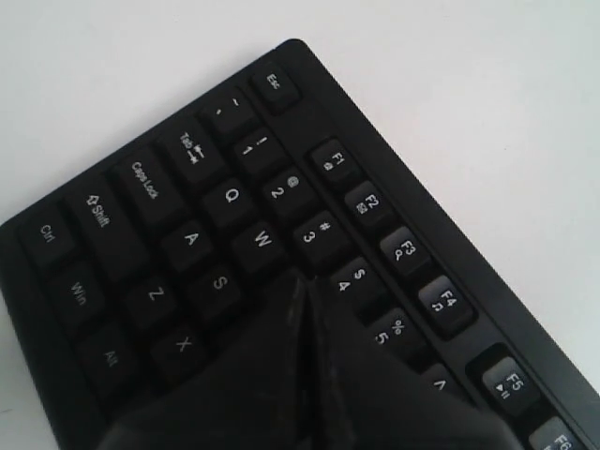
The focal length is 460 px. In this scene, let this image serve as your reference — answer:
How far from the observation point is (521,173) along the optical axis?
175mm

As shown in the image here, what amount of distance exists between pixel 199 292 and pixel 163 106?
0.270 ft

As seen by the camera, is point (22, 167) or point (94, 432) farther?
point (22, 167)

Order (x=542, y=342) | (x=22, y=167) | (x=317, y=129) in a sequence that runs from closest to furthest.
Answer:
(x=542, y=342), (x=317, y=129), (x=22, y=167)

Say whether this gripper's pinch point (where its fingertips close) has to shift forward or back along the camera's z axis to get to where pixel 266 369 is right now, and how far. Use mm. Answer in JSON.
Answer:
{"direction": "back", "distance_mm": 48}

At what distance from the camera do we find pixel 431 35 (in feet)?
0.633

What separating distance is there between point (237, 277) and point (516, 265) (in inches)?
3.88

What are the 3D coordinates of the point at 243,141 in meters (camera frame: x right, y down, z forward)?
(-0.020, -0.023, 0.162)

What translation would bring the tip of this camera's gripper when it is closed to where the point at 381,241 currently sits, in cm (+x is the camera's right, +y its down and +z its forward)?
(2.5, -2.2, 2.8)

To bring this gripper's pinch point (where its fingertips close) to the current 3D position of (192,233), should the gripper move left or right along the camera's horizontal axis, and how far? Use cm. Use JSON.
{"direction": "left", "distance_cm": 3.7}

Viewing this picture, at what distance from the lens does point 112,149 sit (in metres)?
0.185

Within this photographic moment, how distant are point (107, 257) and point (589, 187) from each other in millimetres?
175

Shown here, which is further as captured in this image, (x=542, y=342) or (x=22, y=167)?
(x=22, y=167)

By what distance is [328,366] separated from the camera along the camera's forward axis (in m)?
0.074

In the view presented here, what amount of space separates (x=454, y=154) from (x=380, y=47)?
5.5 cm

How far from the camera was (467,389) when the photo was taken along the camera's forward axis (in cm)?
13.5

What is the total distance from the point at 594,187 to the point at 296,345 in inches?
5.80

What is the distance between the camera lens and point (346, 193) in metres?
0.155

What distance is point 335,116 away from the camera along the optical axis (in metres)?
0.165

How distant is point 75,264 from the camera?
0.157 m

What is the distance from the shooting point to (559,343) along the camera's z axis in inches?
6.24

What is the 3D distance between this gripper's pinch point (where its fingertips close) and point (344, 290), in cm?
2.9

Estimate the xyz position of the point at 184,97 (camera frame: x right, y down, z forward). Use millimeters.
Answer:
(-47, -44, 190)

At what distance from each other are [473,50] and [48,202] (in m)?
0.174

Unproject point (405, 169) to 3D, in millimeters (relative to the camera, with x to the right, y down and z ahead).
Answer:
(36, -13, 157)

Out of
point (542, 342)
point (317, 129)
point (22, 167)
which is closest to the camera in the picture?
point (542, 342)

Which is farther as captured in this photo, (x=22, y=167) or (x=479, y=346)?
(x=22, y=167)
